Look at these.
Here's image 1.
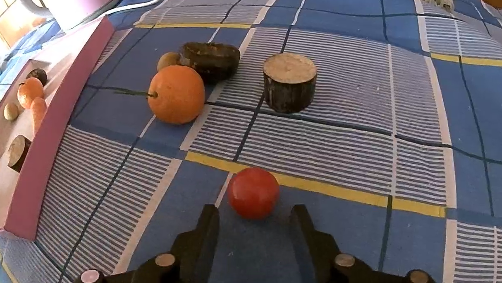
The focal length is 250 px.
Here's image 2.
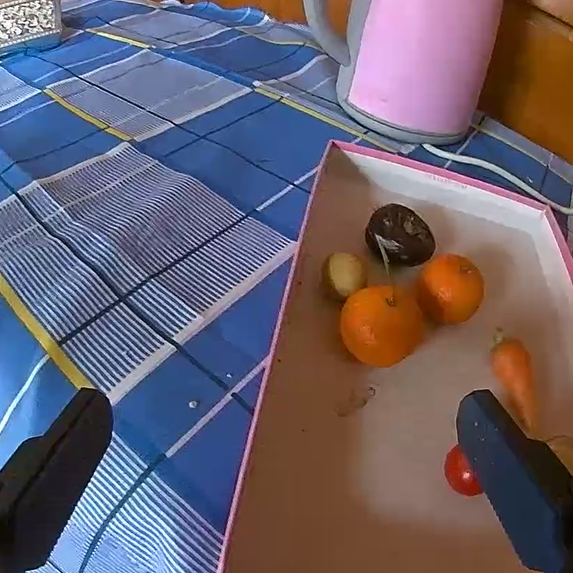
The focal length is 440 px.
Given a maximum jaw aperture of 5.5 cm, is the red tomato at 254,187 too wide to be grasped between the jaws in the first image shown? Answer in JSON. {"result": false}
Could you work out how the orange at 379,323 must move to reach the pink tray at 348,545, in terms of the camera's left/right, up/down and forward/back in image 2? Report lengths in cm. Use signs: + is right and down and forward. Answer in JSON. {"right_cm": -1.8, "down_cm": 8.5, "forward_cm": -4.6}
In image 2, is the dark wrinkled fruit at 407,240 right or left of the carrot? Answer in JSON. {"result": "left"}
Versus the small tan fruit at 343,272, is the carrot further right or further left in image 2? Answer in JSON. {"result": "right"}
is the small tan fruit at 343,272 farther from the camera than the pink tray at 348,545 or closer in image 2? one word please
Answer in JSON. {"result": "farther"}
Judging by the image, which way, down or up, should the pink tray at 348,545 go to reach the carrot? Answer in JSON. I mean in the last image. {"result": "up"}
